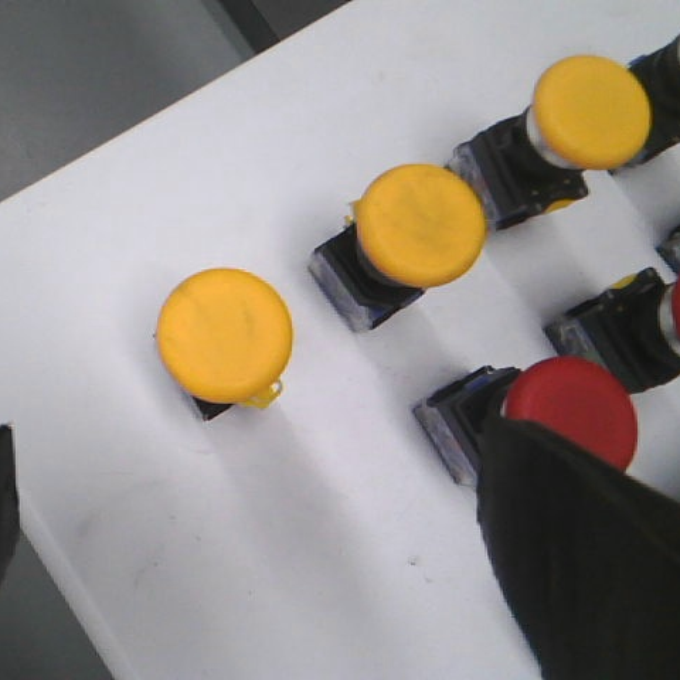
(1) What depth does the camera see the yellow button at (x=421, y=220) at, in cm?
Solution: 20.3 centimeters.
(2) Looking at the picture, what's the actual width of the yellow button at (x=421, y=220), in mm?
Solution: 37 millimeters.
